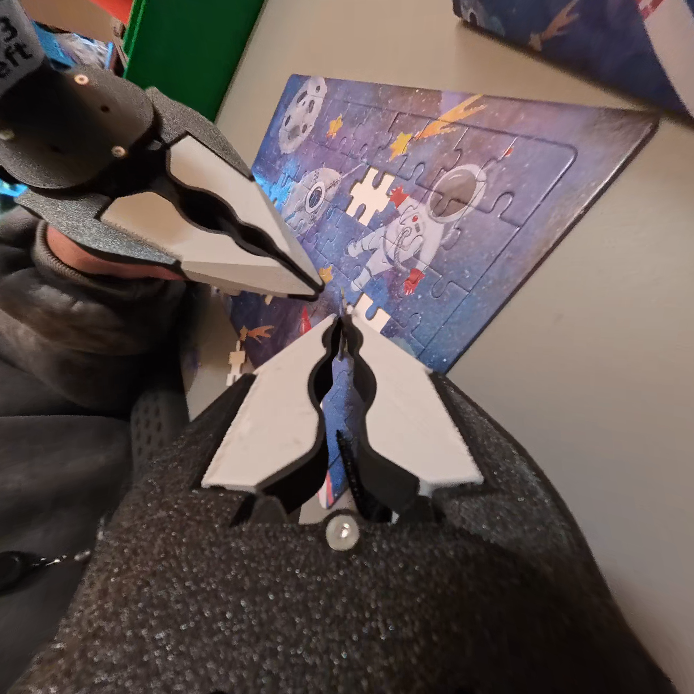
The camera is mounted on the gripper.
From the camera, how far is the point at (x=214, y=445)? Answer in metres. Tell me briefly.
0.072 m.
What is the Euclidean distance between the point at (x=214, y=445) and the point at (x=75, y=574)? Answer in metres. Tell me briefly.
I'd say 0.365 m.
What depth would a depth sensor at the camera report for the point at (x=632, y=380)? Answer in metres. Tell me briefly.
The depth is 0.090 m.
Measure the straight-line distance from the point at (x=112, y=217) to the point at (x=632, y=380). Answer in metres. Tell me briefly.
Around 0.212 m, point to point.
